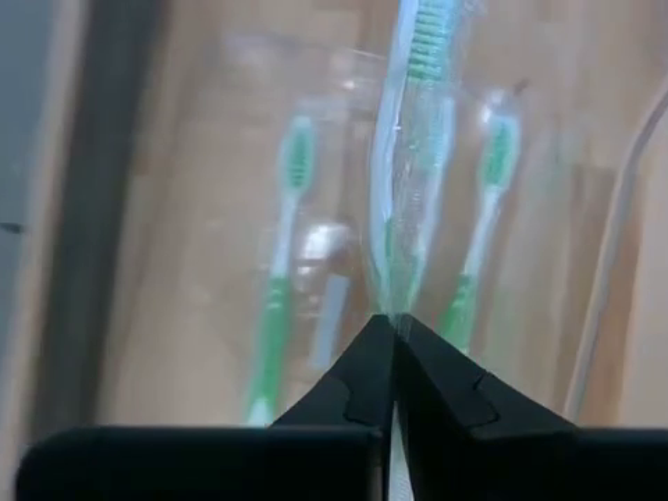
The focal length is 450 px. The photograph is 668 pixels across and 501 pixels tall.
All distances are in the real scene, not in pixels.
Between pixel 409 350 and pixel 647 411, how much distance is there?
164mm

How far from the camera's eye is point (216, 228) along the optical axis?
0.20 meters

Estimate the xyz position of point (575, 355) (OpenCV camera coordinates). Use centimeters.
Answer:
(10.4, 4.5, 18.8)

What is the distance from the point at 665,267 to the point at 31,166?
0.28 metres

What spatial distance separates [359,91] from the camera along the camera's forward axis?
0.660 ft

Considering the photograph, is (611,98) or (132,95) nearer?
(611,98)

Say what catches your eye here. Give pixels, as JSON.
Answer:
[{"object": "clear-wrapped green toothbrush", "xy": [412, 153]}]

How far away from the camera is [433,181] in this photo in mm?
194

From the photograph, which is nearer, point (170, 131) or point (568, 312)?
point (568, 312)

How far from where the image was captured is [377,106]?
200 mm

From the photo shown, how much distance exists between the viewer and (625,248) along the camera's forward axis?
188 mm

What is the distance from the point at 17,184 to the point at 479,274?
0.676ft

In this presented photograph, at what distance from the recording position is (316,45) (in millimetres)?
205

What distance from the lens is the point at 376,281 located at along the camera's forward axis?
0.20 m

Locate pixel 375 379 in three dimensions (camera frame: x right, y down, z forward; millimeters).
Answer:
(6, 20, 70)

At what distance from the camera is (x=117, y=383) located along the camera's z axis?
20.7cm

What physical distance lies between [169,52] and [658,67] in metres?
0.22
